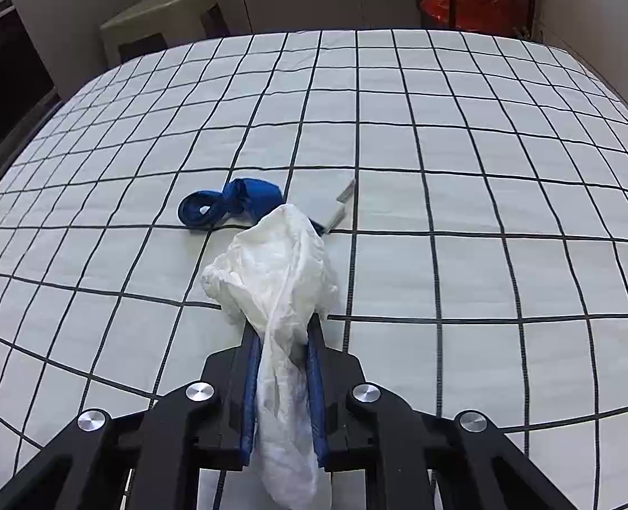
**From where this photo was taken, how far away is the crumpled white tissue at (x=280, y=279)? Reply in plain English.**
From the lens, the crumpled white tissue at (x=280, y=279) is about 11.8cm away.

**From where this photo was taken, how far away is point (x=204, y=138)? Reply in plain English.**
From the lens, point (x=204, y=138) is about 23.3cm away.

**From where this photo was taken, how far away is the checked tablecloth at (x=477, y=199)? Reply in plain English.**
From the lens, the checked tablecloth at (x=477, y=199) is about 17.5cm away.

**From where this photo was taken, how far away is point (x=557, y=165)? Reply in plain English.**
From the lens, point (x=557, y=165) is about 18.5cm away.

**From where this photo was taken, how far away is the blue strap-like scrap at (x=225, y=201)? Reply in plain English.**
From the lens, the blue strap-like scrap at (x=225, y=201) is about 17.2cm away.

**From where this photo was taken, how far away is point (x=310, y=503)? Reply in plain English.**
From the lens, point (x=310, y=503) is about 8.4cm away.

